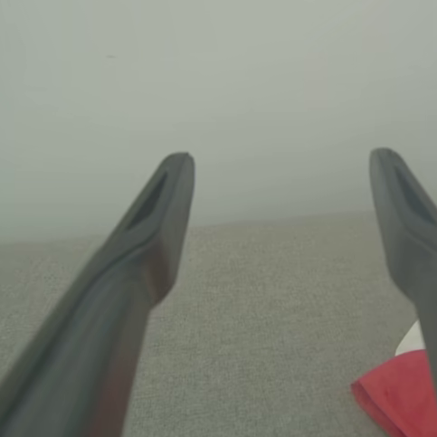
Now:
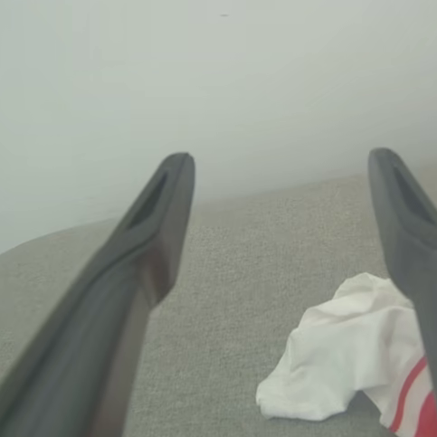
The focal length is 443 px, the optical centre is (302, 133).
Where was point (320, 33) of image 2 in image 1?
[202, 89]
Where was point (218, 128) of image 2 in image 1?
[86, 166]
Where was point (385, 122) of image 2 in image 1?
[254, 177]
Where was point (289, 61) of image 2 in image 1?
[169, 110]
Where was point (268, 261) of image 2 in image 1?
hidden
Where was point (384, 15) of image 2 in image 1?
[262, 82]
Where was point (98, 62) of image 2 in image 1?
out of view
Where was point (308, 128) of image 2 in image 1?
hidden
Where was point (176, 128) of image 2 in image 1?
[41, 160]
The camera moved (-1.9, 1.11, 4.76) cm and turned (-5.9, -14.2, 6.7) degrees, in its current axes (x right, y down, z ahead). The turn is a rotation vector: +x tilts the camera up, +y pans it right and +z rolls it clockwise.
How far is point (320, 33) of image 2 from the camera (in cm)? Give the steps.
In image 1: (202, 89)
Lens distortion: small
Without the rotation = (202, 89) rotated by (5.9, 14.2, -6.7) degrees = (306, 49)
Parallax in y = 49 - 33 = 16 px
Pixels from centre = 49 - 133 = -84 px
Depth = (focal length × move down - pixels from centre × move ahead) / parallax = (443 × 1.11 - (-84) × 4.76) / 16 = (491.73 - (-399.84)) / 16 = 891.57 / 16 = 55.7 cm
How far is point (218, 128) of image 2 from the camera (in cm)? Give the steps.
In image 1: (86, 166)
Lens distortion: small
Without the rotation = (86, 166) rotated by (5.9, 14.2, -6.7) degrees = (212, 136)
Parallax in y = 136 - 128 = 8 px, too small to triangulate
Estimated depth ≈ 61.9 cm
